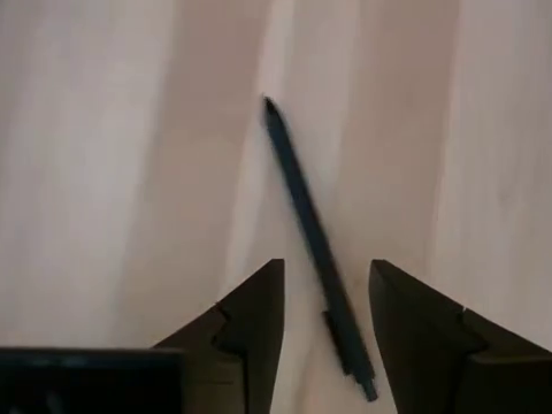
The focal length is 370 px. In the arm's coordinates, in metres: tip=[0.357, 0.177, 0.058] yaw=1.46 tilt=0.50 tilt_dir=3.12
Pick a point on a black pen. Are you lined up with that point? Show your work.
Black pen: at (312, 235)
Where the gripper would land: (324, 273)
Error right in the image: about -0.005 m
Error up in the image: about 0.019 m
Image right, in the arm's axes = (cos(yaw), sin(yaw)) = (cos(1.46), sin(1.46)) = (0.111, 0.994)
Image up, in the arm's axes = (-sin(yaw), cos(yaw)) = (-0.994, 0.111)
Move = error right * image right + error up * image up = -0.005 * (0.111, 0.994) + 0.019 * (-0.994, 0.111) = (-0.019, -0.003) m
Goal = tip + move = (0.357, 0.177) + (-0.019, -0.003) = (0.338, 0.174) m
Distance to move = sqrt((-0.019)^2 + (-0.003)^2) = 0.019 m
Lined up (within 0.02 m)? 0.019 < 0.02, so yes
